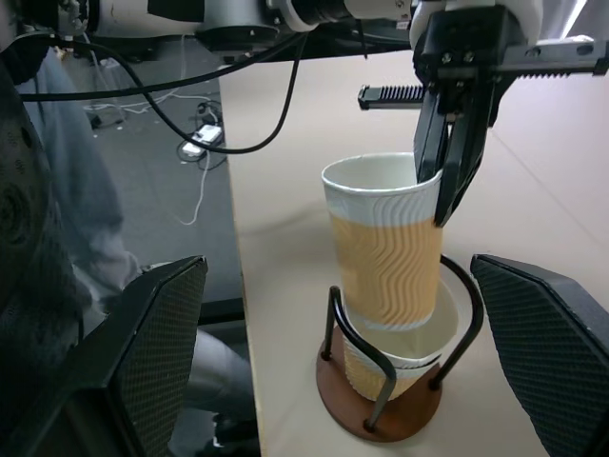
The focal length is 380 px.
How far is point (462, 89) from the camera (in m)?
0.195
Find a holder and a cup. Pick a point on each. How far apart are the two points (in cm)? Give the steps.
Holder: at (409, 413), depth ≈ 29.2 cm
Cup: at (387, 238), depth ≈ 18.6 cm
Gap in the image plane ≈ 14.7 cm
Depth gap = 29.2 − 18.6 = 10.6 cm
Distance = √(gap in the image plane² + depth gap²) = √(14.7² + 10.6²) = 18.1 cm
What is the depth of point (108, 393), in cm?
5.6
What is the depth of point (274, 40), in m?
0.324
